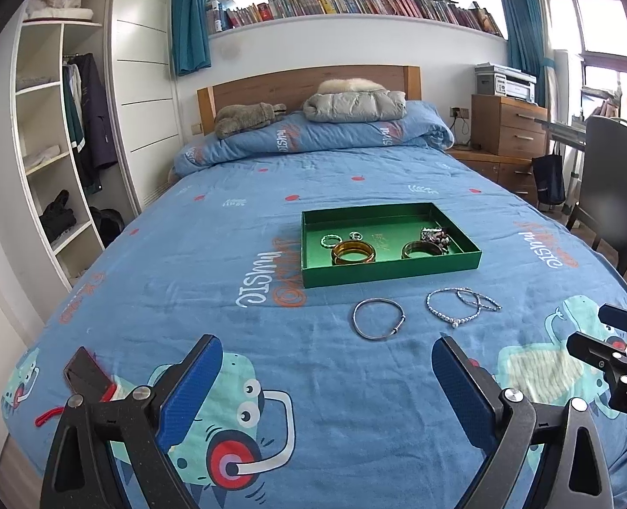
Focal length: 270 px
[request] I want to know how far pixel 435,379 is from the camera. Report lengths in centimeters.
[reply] 25.0
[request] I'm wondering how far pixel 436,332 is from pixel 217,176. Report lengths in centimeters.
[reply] 114.3
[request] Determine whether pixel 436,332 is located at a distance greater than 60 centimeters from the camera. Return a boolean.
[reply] False
